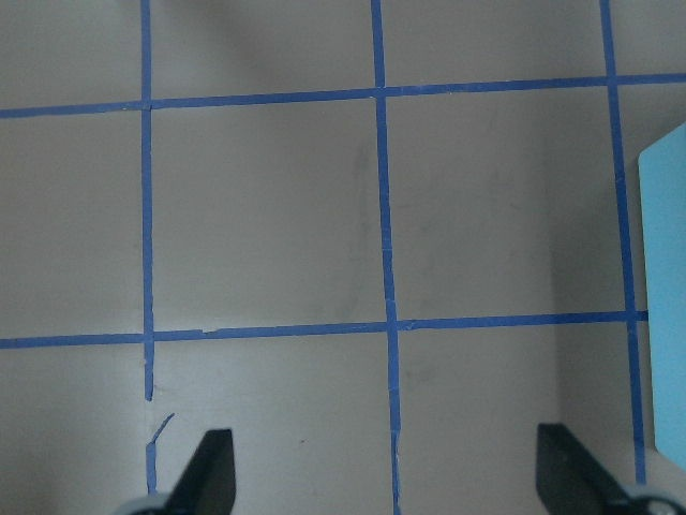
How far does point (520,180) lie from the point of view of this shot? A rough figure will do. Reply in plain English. Roughly 0.50 m from the viewpoint.
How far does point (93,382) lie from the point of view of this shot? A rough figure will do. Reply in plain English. Roughly 0.50 m from the viewpoint.
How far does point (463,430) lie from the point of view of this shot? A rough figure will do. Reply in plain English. Roughly 0.49 m from the viewpoint.
